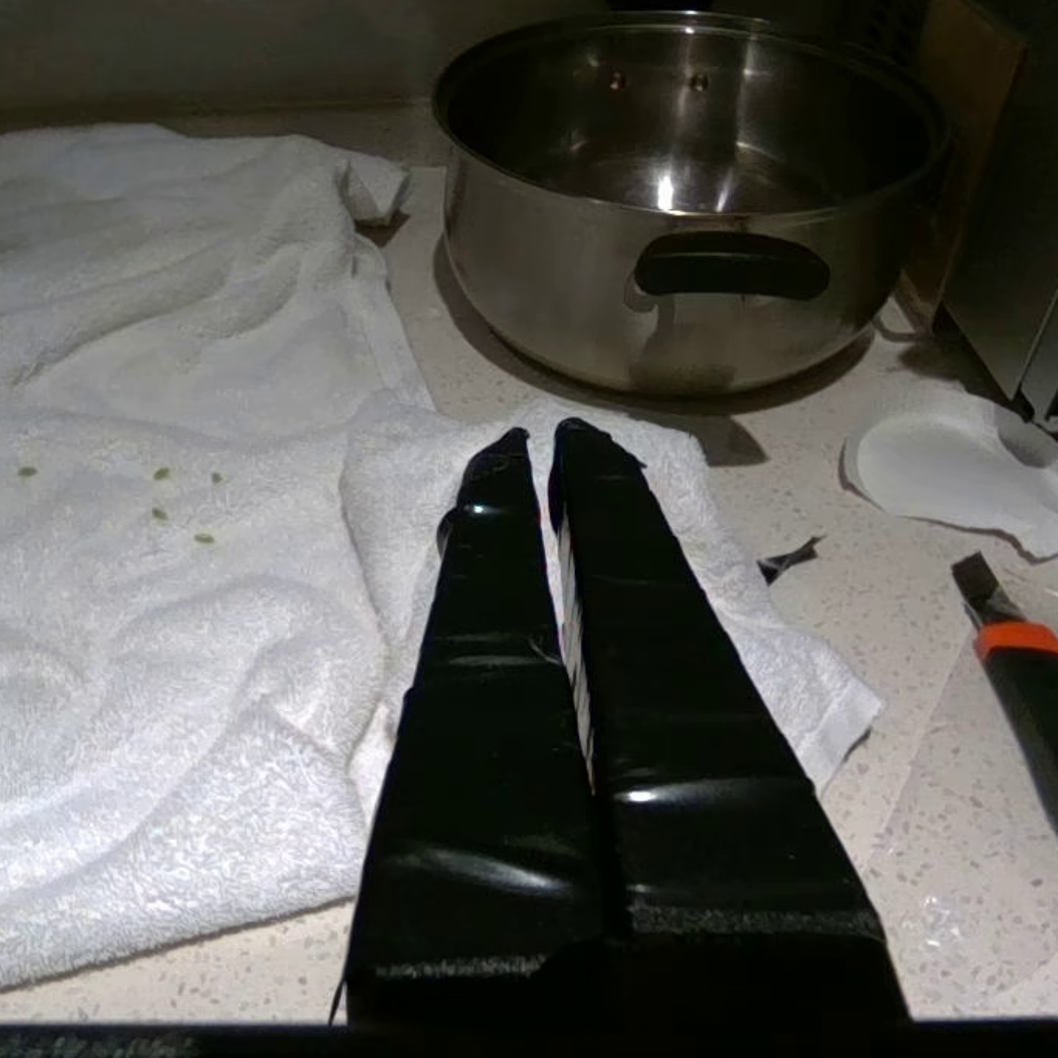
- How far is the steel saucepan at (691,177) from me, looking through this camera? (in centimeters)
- I'd estimate 59.8 cm.
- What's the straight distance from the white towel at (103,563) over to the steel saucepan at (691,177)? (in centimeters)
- ~40.2 cm
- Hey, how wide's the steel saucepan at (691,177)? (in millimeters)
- The steel saucepan at (691,177): about 219 mm.
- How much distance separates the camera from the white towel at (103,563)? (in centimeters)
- Estimated at 42.0 cm.
